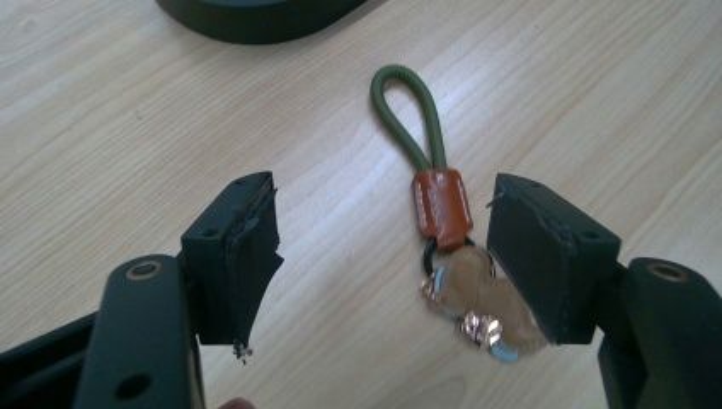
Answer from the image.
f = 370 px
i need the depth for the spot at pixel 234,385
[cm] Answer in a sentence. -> From the viewpoint of this photo, the spot at pixel 234,385 is 17 centimetres away.
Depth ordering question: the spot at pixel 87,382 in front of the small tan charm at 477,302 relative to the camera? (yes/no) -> yes
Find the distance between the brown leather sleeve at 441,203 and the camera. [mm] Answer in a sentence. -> The brown leather sleeve at 441,203 is at a depth of 178 millimetres.
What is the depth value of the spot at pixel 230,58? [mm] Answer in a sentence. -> The spot at pixel 230,58 is at a depth of 209 millimetres.
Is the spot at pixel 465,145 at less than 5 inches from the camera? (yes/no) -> no
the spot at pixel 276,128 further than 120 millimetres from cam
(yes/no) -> yes
